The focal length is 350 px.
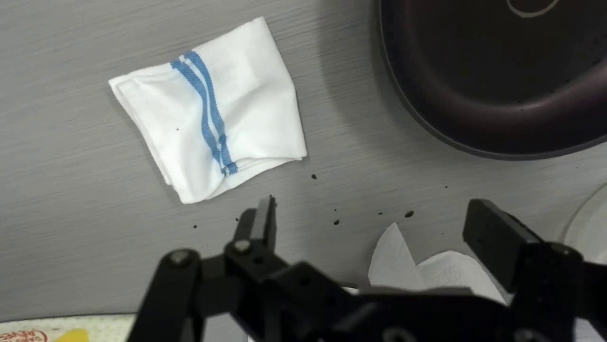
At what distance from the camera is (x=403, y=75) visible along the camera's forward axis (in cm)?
31.9

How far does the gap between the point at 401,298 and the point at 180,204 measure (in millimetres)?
368

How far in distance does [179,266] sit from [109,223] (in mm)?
393

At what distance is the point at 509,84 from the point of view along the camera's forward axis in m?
0.344

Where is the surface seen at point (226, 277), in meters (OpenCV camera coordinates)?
(-0.024, 0.033, 0.109)

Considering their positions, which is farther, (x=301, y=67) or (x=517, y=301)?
(x=301, y=67)

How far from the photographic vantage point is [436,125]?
0.995ft

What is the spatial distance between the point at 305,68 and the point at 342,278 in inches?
11.05

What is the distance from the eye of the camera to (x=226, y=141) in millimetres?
354

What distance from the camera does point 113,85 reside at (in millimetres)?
341

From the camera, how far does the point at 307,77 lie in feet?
1.146

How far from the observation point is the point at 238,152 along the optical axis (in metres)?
0.360

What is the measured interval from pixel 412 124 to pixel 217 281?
1.025 ft

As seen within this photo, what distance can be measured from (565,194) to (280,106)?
1.152ft

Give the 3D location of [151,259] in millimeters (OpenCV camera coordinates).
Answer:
(-201, 115, 459)

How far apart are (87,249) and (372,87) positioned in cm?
40.8

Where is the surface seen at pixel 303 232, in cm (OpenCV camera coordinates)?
(-0.1, 7.6, 43.7)

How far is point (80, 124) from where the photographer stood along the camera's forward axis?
37.0cm

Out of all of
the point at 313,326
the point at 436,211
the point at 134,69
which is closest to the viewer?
the point at 313,326

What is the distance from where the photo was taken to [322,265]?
46.2 centimetres

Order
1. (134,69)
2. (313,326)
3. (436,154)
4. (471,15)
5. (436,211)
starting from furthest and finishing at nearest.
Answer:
(436,211)
(436,154)
(134,69)
(471,15)
(313,326)

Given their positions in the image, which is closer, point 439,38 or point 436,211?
point 439,38
